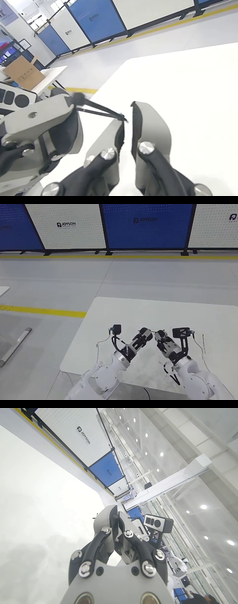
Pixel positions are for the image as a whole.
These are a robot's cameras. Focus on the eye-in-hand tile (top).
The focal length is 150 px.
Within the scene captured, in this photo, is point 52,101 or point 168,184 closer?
point 168,184

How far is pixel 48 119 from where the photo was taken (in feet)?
0.389

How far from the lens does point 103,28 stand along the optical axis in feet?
12.934

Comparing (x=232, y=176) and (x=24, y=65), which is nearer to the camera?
(x=232, y=176)

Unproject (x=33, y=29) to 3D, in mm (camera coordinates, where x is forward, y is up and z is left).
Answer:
(4835, 1918, 2386)

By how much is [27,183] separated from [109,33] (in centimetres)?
412.8

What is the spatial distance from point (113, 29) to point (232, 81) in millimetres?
3844

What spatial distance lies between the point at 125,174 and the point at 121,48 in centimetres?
312.0

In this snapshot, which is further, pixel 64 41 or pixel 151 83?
pixel 64 41

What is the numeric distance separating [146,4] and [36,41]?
3504 mm

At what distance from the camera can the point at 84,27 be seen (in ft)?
14.043

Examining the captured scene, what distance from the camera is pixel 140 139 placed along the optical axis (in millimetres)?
93

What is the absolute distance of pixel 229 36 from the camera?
5.268 ft

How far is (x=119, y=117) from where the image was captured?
118 millimetres

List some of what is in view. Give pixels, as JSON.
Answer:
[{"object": "zip tie", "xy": [111, 113]}]

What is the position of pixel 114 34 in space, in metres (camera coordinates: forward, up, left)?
(3.886, 1.547, 0.083)

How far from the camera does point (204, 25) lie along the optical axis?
203.6cm

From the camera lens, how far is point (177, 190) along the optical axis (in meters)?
0.059
